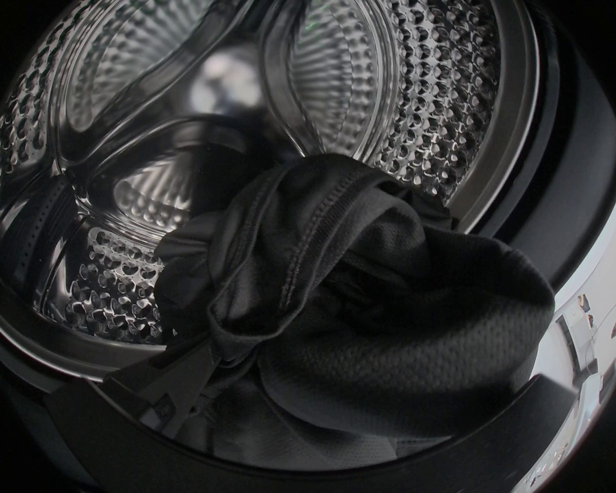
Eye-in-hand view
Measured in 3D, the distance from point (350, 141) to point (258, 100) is 0.165 m.
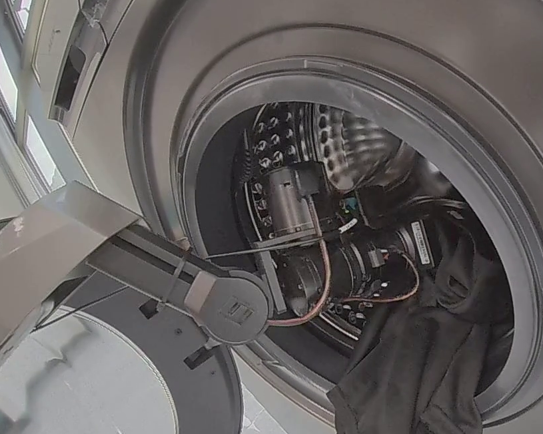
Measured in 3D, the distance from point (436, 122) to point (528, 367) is 0.155 m.
